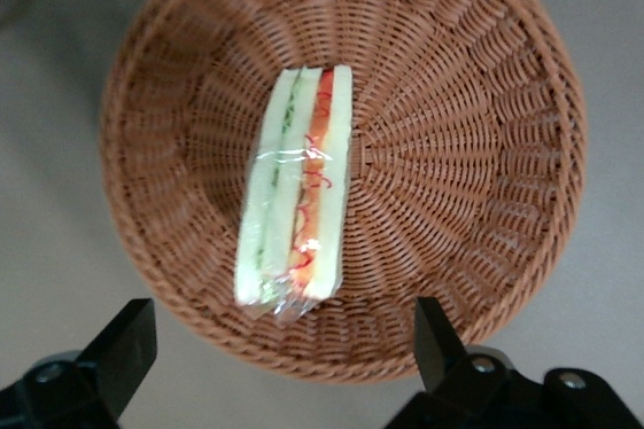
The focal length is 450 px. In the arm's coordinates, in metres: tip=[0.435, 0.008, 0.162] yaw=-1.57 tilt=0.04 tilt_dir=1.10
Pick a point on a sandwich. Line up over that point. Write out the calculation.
Sandwich: pixel (296, 192)
Going straight down, the gripper lands at: (321, 254)
Error right in the picture ~ -0.014 m
Error up in the picture ~ 0.025 m
Picture right, in the arm's axes = (cos(yaw), sin(yaw)) = (cos(-1.57), sin(-1.57)) = (0.001, -1.000)
Picture up, in the arm's axes = (-sin(yaw), cos(yaw)) = (1.000, 0.001)
Move = error right * picture right + error up * picture up = -0.014 * (0.001, -1.000) + 0.025 * (1.000, 0.001) = (0.025, 0.014) m
New position = tip + move = (0.435, 0.008) + (0.025, 0.014) = (0.460, 0.022) m
Distance to move = sqrt(0.025**2 + 0.014**2) = 0.029 m
Lined up already (within 0.02 m)? 0.029 >= 0.02, so no
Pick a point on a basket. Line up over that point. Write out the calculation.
Basket: pixel (476, 109)
Going straight down, the gripper lands at: (321, 254)
Error right in the picture ~ 0.097 m
Error up in the picture ~ 0.065 m
Picture right, in the arm's axes = (cos(yaw), sin(yaw)) = (cos(-1.57), sin(-1.57)) = (0.001, -1.000)
Picture up, in the arm's axes = (-sin(yaw), cos(yaw)) = (1.000, 0.001)
Move = error right * picture right + error up * picture up = 0.097 * (0.001, -1.000) + 0.065 * (1.000, 0.001) = (0.065, -0.097) m
New position = tip + move = (0.435, 0.008) + (0.065, -0.097) = (0.500, -0.089) m
Distance to move = sqrt(0.065**2 + (-0.097)**2) = 0.117 m
Lined up already (within 0.02 m)? 0.117 >= 0.02, so no
